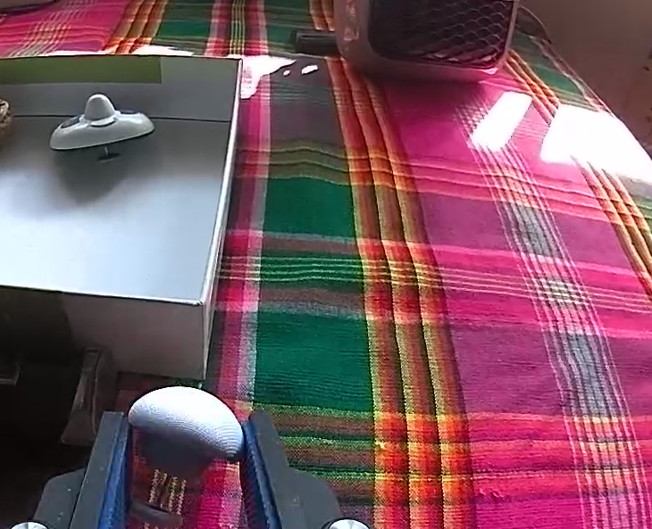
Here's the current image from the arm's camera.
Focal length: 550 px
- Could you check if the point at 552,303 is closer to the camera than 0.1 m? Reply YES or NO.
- NO
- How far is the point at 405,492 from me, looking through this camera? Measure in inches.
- 5.7 in
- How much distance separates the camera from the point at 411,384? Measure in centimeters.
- 17.0 cm
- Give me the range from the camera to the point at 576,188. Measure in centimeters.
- 27.6 cm
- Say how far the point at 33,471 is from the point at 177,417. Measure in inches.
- 2.3 in
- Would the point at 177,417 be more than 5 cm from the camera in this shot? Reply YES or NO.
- YES
